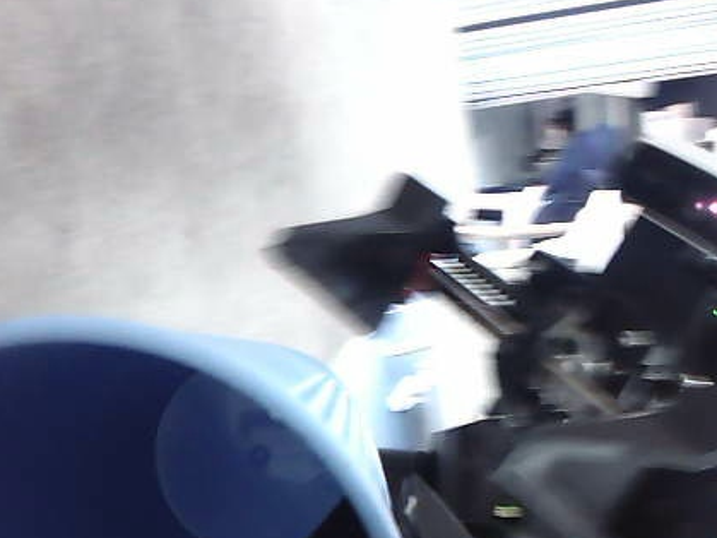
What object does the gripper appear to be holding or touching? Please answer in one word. Cup
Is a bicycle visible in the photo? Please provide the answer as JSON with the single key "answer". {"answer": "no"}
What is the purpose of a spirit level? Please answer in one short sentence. A spirit level shows whether a surface is horizontal or vertical.
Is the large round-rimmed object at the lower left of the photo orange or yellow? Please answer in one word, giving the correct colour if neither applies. Blue
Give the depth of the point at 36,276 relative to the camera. 12.0 in
